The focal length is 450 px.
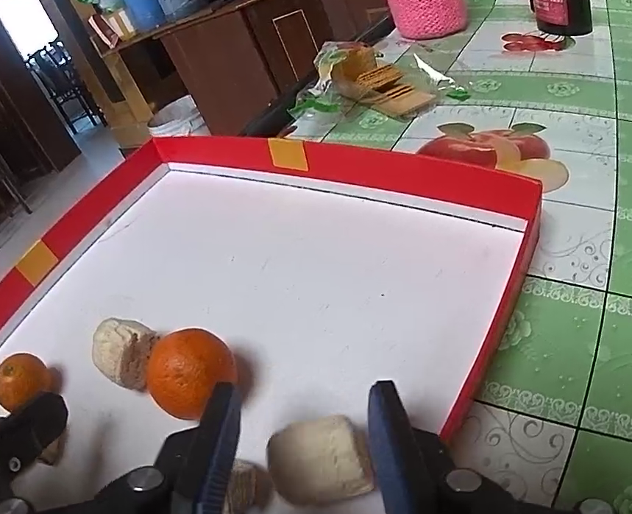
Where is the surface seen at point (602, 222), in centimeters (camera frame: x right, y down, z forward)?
(12.7, -1.7, 17.1)

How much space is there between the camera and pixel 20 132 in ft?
9.781

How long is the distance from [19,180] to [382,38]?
3.908 meters

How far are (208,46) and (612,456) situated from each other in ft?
5.132

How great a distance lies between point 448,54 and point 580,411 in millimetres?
326

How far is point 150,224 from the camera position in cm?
26.8

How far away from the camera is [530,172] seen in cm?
21.1

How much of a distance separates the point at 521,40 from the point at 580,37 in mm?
59

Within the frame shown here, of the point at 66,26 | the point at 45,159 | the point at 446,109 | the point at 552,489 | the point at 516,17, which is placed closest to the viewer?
the point at 552,489

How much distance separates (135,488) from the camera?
2.79 inches

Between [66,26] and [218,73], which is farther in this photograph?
[66,26]

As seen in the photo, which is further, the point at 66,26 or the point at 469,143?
the point at 66,26

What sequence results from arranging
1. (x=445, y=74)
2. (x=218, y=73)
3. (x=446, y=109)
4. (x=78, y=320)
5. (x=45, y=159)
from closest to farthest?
(x=78, y=320)
(x=446, y=109)
(x=445, y=74)
(x=218, y=73)
(x=45, y=159)

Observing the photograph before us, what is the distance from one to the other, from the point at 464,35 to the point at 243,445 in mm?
404

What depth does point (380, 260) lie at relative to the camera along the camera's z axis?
19.1cm

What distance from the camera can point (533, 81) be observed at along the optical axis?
28.0 cm

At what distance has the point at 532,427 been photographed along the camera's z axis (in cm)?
12.4

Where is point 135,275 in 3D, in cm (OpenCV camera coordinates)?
(-9.9, 1.0, 23.6)

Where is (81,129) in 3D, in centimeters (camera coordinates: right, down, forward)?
(-220.8, -123.3, 377.1)

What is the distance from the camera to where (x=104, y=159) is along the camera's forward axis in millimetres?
2842

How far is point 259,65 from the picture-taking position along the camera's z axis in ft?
4.481

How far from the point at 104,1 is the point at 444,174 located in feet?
6.054

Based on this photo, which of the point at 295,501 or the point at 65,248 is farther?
the point at 65,248
